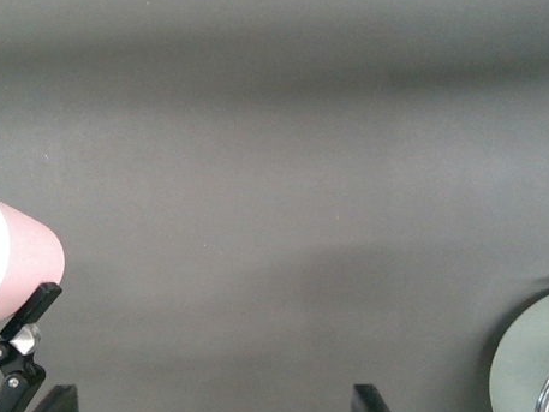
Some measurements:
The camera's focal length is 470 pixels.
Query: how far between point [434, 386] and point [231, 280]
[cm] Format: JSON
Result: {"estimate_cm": 28.7}
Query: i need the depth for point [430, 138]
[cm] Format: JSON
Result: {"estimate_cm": 57.2}
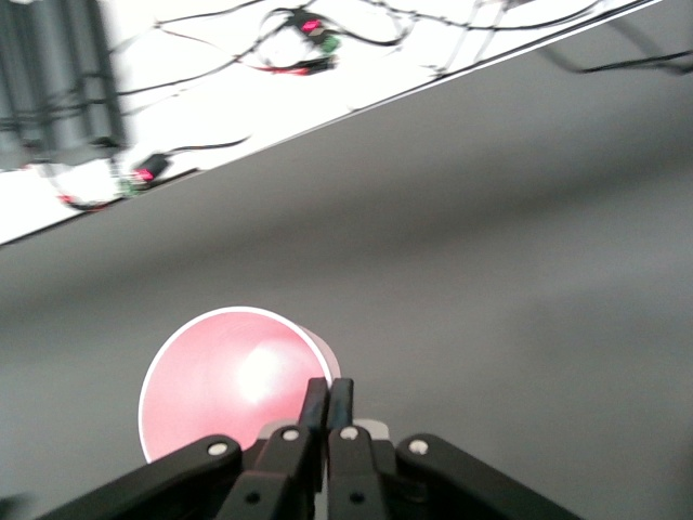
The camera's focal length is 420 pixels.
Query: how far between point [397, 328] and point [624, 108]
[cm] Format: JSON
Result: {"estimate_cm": 37.5}
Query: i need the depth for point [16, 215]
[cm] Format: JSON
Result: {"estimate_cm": 66.5}
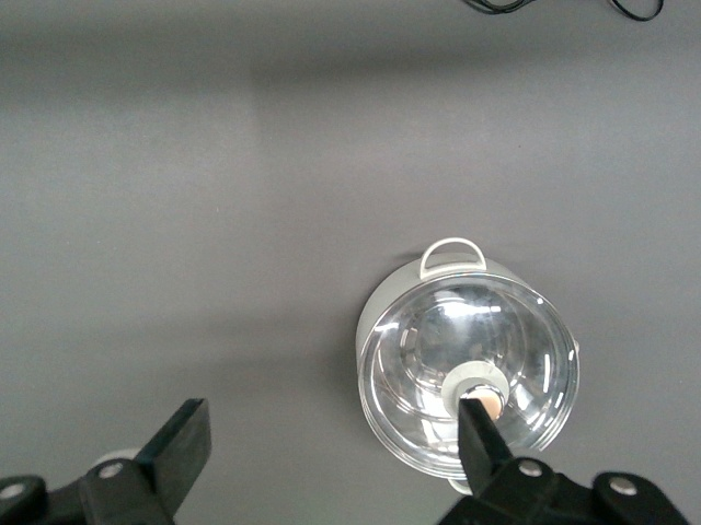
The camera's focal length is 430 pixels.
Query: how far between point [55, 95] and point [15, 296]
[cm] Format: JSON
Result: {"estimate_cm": 28.2}
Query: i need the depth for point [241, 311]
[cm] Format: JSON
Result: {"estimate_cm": 58.7}
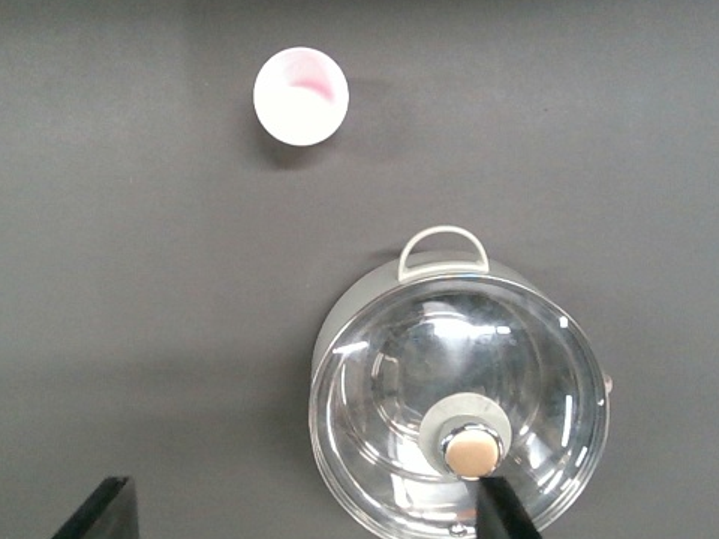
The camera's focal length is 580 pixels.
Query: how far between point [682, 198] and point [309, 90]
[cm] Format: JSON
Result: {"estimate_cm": 37.3}
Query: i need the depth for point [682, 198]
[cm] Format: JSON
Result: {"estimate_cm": 57.5}
